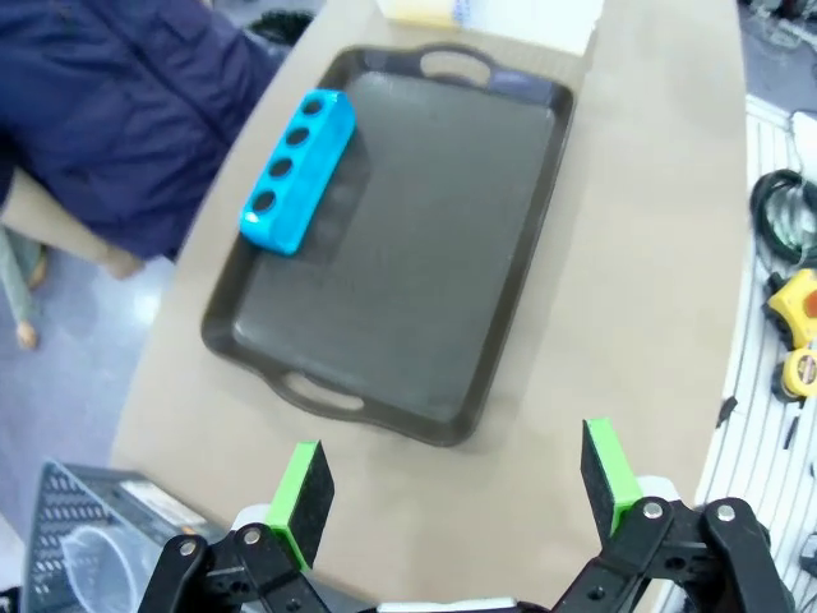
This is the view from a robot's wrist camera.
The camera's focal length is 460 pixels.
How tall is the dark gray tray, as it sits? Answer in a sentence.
It stands 2.3 centimetres high.
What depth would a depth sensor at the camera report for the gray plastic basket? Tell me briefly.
Somewhere near 36.1 centimetres.
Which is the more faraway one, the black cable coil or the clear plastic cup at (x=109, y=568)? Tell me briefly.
Looks like the black cable coil.
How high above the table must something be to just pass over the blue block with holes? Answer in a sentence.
Its top is 6.4 centimetres up.
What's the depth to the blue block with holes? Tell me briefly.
41.7 centimetres or so.
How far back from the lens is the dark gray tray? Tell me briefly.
Somewhere near 43.5 centimetres.
